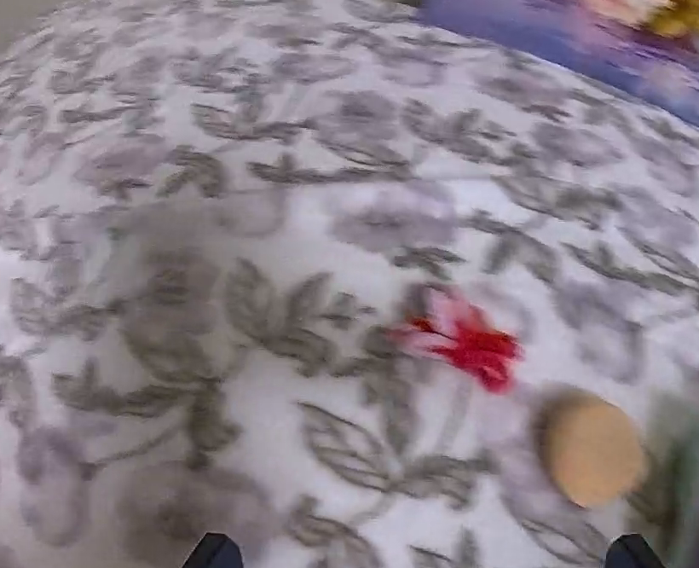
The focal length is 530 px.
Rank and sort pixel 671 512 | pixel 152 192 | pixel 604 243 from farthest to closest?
pixel 152 192, pixel 604 243, pixel 671 512

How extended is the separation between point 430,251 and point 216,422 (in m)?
0.15

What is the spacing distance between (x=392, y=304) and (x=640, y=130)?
266 millimetres

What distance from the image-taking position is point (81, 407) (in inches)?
9.65

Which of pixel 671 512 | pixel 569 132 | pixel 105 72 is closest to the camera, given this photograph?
pixel 671 512

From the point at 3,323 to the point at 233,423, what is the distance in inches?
6.85

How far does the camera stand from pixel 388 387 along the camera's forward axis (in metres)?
0.25

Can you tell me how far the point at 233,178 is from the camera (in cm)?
33.0

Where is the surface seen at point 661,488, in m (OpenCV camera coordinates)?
(0.155, 0.096, 0.211)

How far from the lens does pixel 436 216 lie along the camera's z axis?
12.03 inches

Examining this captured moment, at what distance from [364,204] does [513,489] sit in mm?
177

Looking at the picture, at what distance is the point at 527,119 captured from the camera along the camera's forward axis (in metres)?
0.36

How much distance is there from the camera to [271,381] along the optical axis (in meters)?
0.25

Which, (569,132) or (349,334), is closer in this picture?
(349,334)

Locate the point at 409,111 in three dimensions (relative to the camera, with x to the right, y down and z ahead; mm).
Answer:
(40, -127, 366)

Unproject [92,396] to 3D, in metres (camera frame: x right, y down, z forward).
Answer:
(-0.137, 0.052, 0.249)

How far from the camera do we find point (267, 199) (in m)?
0.30

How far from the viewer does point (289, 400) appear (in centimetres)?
24.4

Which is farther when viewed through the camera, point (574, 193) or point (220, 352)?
point (574, 193)

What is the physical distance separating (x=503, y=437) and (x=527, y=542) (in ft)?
0.17

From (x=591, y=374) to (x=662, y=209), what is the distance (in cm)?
13.5

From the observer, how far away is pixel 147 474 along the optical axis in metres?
0.23
